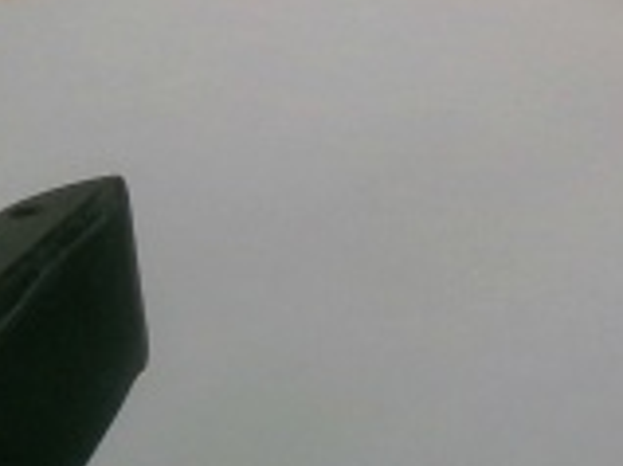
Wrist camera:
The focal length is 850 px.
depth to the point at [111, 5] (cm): 42.5
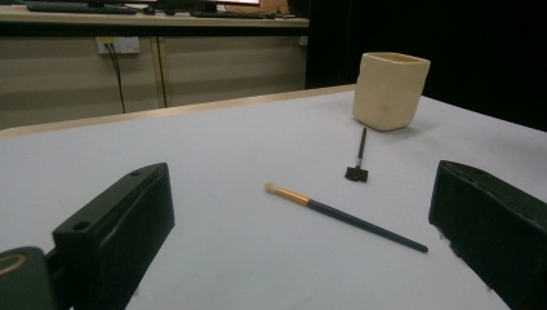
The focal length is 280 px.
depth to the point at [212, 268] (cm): 20.6
